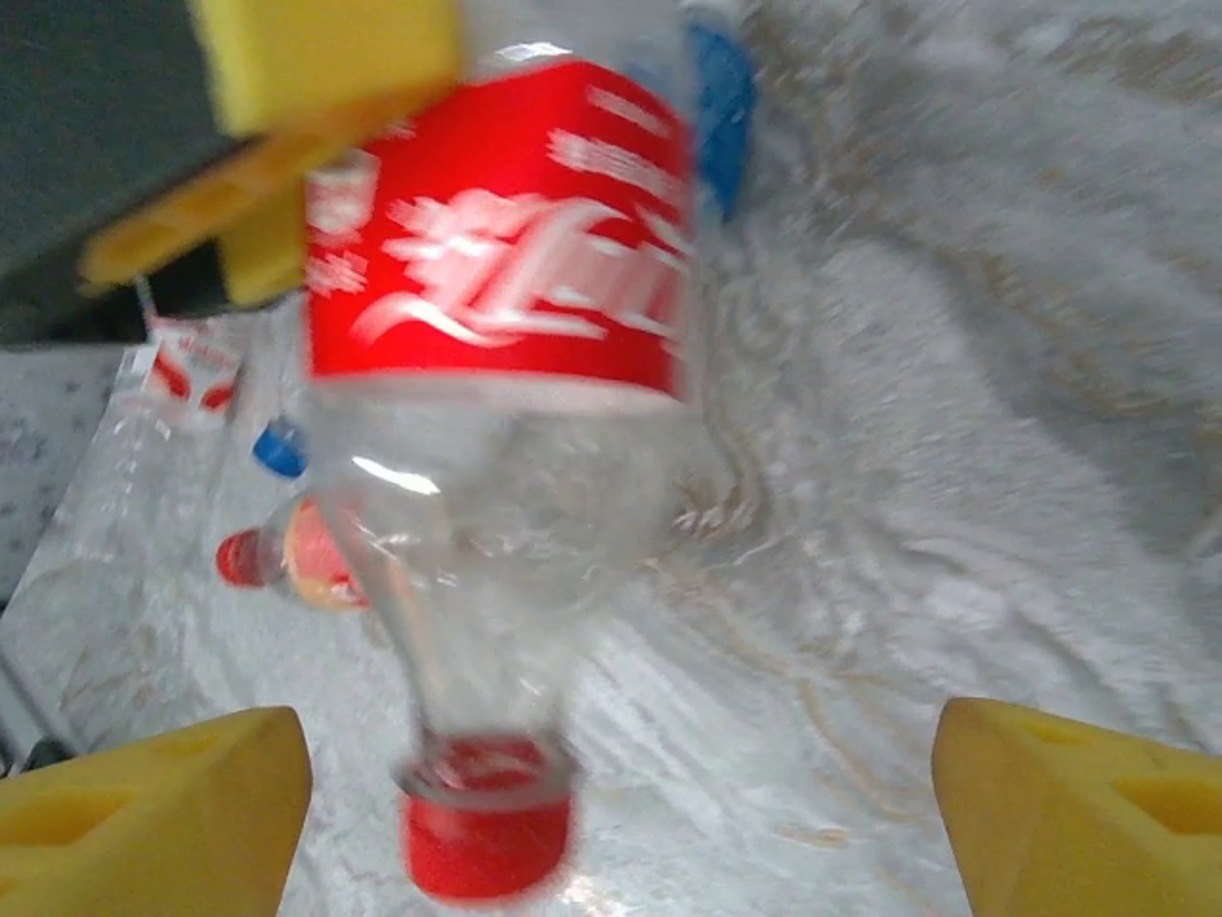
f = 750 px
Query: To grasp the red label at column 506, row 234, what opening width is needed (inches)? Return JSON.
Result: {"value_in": 2.4}
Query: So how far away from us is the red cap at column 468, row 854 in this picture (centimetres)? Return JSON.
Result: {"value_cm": 11.9}
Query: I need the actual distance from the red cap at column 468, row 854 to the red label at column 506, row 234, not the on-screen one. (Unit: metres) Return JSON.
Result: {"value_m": 0.096}
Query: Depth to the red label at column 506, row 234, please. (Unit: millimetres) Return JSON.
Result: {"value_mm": 103}
